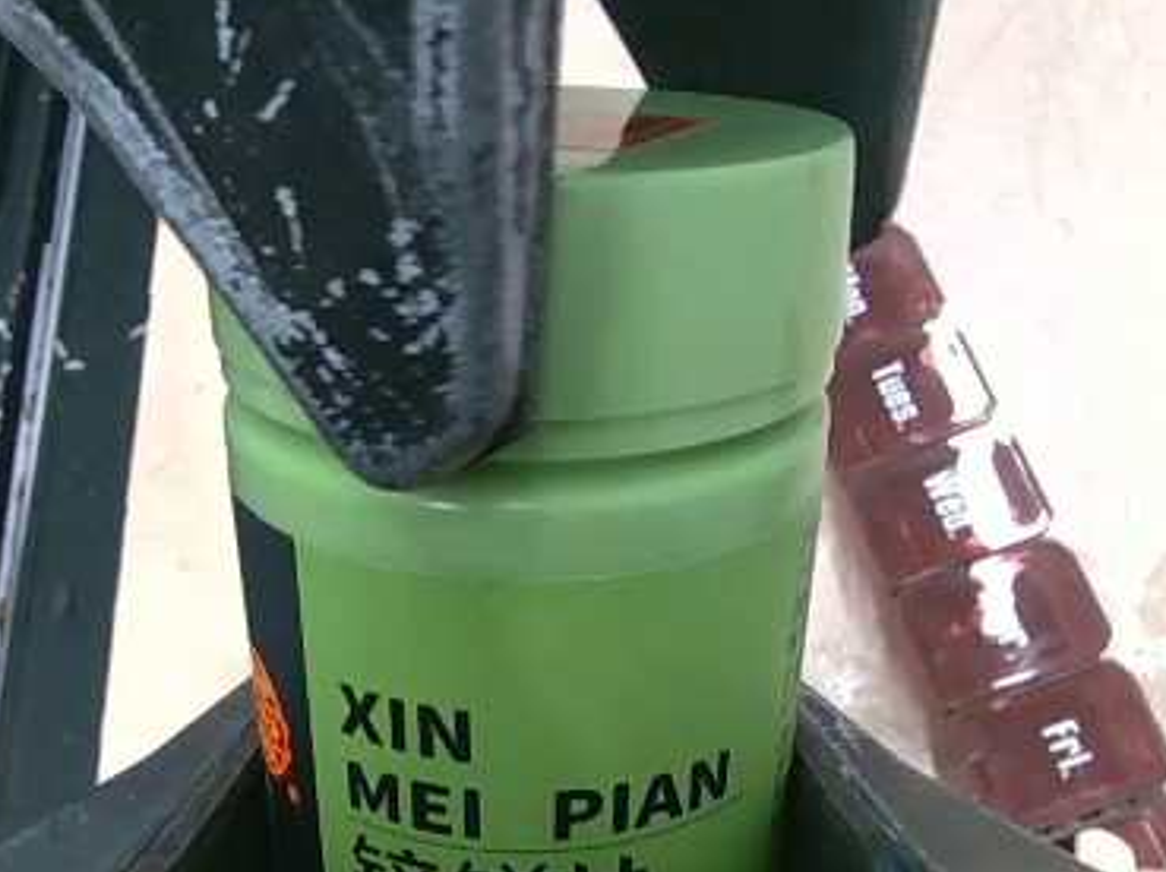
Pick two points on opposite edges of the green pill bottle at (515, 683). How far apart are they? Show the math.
Physical span ≈ 4.4 cm
Opposite edges: (255, 659), (796, 709)
Span in the image = √((796 - 255)² + (709 - 659)²) = 543 px
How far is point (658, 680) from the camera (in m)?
0.089
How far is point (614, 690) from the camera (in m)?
0.088
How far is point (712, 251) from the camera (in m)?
0.077
